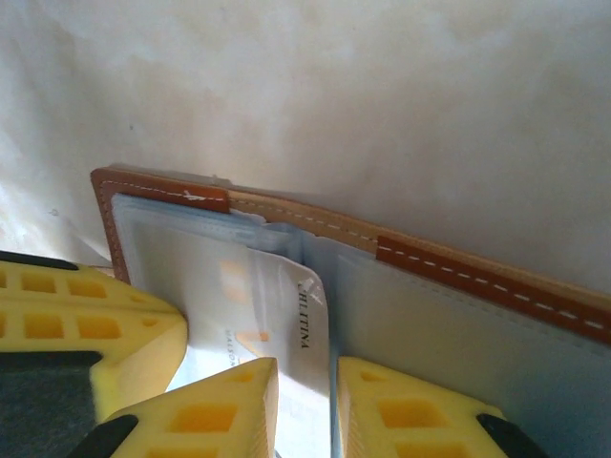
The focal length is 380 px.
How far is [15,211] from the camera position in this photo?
17.4 centimetres

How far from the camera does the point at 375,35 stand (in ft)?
0.220

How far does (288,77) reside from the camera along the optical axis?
0.079 m

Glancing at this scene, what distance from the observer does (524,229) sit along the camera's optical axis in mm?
67

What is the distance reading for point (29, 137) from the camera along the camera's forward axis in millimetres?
142

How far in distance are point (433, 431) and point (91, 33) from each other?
126 mm

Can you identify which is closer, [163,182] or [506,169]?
[506,169]

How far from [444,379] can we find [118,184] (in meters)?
0.107

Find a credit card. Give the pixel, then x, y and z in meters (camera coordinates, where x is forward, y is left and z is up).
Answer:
(277, 305), at (0.096, 0.007, -0.019)

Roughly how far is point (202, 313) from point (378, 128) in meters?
0.076

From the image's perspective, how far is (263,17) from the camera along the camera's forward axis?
7.6cm

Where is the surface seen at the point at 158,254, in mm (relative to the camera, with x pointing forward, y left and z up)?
(116, 46, -7)

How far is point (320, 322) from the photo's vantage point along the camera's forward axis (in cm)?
9.0

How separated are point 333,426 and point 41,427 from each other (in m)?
0.070

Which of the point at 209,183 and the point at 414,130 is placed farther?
the point at 209,183

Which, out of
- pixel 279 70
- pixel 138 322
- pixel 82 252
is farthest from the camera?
pixel 82 252

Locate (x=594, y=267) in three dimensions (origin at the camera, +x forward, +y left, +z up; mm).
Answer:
(64, -49, -6)

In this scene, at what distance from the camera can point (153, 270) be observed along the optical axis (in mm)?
120
